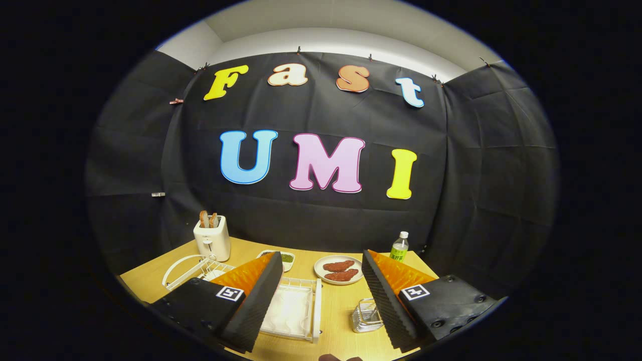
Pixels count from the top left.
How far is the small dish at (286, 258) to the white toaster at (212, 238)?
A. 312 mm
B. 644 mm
A. 312 mm
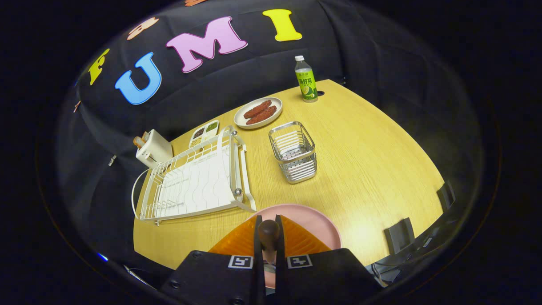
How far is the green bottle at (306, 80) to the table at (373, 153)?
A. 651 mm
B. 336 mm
B. 336 mm
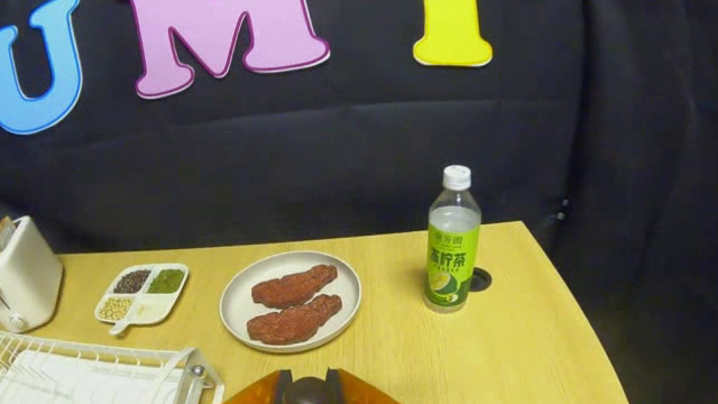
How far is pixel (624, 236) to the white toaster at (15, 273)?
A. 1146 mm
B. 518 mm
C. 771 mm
A. 1146 mm
